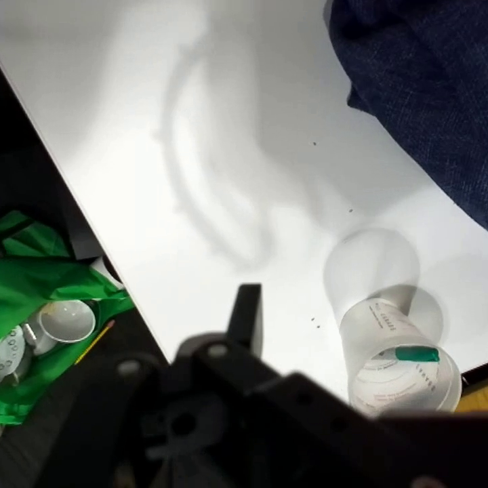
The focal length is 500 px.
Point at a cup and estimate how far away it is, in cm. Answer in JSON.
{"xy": [61, 322], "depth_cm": 119.4}
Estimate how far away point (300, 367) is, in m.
0.502
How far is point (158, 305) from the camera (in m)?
0.462
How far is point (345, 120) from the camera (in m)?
0.440
